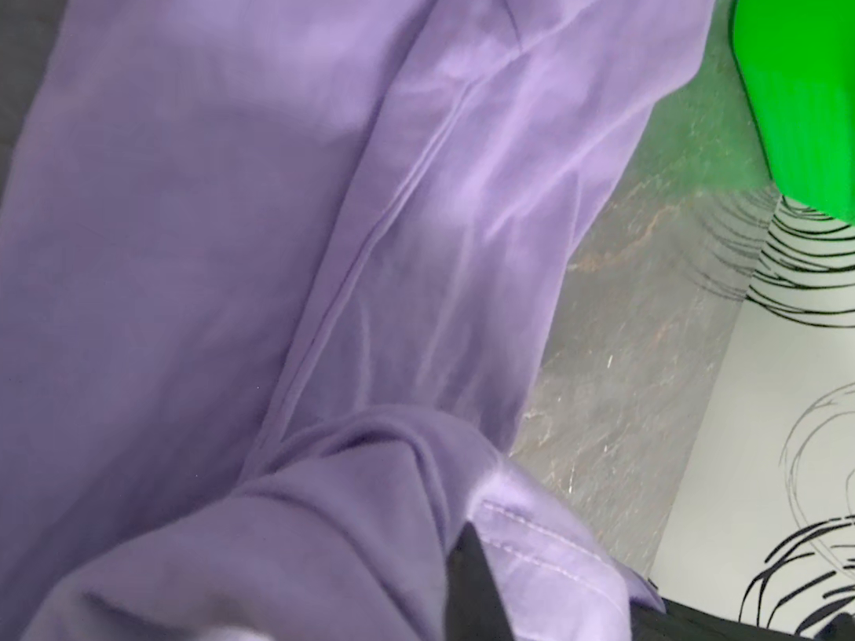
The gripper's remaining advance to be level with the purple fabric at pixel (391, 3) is 7.9 cm.
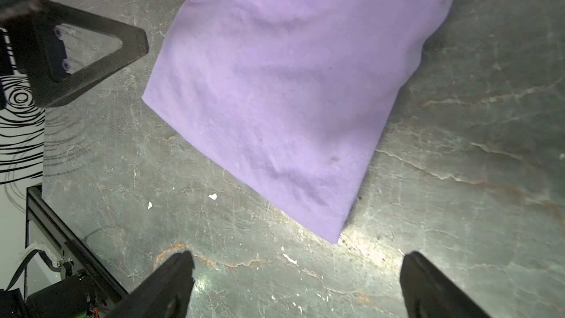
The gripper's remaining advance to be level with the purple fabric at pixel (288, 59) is 10.0 cm.
